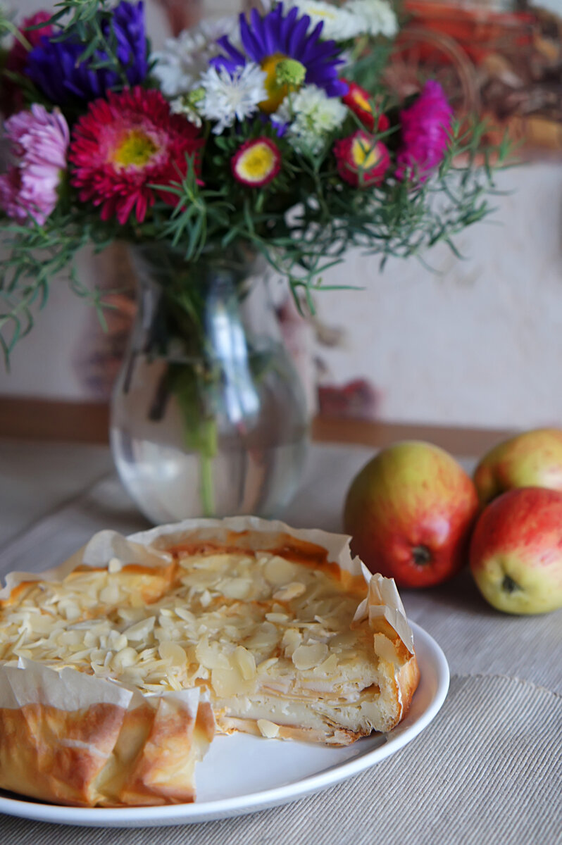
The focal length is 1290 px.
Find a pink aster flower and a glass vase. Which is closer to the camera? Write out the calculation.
Pink aster flower: pixel (131, 153), depth ≈ 76.8 cm
Glass vase: pixel (207, 391), depth ≈ 85.2 cm
Comparison: 76.8 < 85.2
Answer: pink aster flower
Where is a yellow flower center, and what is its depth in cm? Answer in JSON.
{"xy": [273, 84], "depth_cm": 76.6}
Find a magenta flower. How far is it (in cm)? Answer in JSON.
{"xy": [424, 132], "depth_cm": 78.8}
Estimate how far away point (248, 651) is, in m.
0.653
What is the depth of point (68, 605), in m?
0.698
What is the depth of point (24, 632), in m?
0.667
